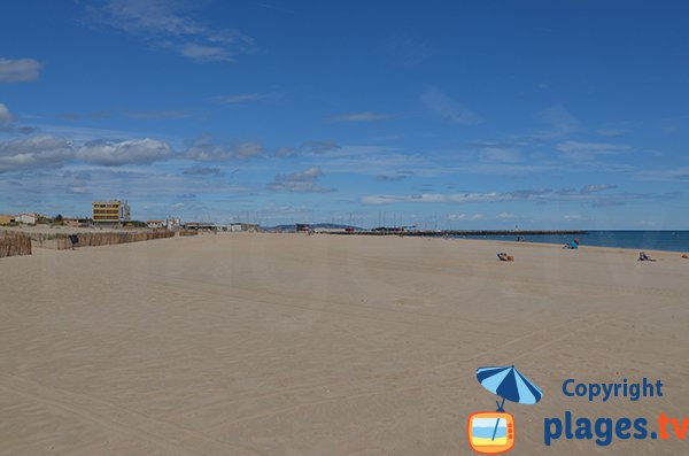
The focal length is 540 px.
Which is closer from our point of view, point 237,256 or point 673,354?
point 673,354

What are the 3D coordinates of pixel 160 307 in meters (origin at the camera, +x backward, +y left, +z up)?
(-14.56, 4.98, -2.14)

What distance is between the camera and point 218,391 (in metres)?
7.80

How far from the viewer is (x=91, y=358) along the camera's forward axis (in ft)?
30.7

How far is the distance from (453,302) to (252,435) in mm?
10879

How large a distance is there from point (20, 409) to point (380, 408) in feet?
15.3

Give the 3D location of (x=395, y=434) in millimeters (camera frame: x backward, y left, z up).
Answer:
(-6410, -607, -2457)

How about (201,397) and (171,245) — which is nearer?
(201,397)

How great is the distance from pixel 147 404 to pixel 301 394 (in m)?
2.08

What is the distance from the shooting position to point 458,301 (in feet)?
54.1

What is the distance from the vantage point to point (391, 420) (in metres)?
6.82

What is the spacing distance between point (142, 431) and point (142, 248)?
121 ft

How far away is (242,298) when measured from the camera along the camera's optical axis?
16.5 m

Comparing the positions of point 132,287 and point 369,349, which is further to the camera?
point 132,287

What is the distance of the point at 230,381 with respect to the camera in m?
8.24

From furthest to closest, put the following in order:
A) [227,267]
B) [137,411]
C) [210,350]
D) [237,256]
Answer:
[237,256] > [227,267] > [210,350] > [137,411]

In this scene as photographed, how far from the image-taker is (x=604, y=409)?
7.50m

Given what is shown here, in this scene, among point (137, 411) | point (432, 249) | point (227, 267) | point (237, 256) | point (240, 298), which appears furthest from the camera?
point (432, 249)

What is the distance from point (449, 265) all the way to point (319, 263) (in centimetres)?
711

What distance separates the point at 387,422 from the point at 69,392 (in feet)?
14.7

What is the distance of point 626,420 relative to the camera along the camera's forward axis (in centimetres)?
711

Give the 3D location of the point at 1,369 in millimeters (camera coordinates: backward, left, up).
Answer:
(-8672, 5512, -2271)

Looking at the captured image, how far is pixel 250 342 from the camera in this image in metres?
10.8
